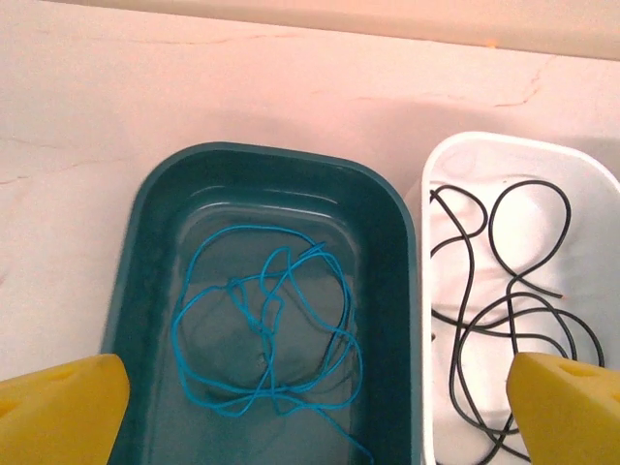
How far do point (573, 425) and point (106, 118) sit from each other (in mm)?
317

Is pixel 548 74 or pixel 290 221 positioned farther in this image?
pixel 548 74

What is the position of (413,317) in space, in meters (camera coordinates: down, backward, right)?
(0.049, -0.217, 0.059)

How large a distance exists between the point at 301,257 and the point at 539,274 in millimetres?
198

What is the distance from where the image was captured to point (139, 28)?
1.010ft

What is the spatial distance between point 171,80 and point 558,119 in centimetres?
35.7

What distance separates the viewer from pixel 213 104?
0.302 meters

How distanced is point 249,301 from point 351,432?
110mm

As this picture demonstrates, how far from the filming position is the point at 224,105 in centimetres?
30.3

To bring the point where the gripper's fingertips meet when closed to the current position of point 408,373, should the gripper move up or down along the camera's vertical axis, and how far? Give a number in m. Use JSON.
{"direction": "down", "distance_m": 0.044}

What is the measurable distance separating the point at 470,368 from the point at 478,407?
27mm

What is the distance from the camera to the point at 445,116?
0.341m

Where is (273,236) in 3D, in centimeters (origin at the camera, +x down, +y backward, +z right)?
(0.4, -27.9, -2.7)

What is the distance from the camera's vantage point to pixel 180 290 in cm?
25.5

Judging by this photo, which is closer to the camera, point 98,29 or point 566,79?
point 98,29

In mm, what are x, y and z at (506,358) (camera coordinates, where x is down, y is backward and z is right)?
(96, -287, 148)

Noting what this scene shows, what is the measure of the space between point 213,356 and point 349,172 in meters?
0.149

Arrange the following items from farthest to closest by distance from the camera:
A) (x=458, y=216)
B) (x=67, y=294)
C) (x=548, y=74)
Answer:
(x=548, y=74), (x=458, y=216), (x=67, y=294)

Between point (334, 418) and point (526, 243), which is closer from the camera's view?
point (334, 418)

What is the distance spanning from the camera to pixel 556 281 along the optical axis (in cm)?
30.9

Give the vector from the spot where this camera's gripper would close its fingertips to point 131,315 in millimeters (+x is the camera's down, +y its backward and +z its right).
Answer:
(10, -110, -98)

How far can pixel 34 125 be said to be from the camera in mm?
271

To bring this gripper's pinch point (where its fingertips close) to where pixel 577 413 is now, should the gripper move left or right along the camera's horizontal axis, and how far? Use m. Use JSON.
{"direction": "right", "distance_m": 0.048}

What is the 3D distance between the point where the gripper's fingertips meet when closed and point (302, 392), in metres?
0.175

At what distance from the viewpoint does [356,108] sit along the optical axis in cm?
32.6

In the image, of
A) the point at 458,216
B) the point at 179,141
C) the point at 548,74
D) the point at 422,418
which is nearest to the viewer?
the point at 422,418

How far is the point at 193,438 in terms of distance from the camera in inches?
9.24
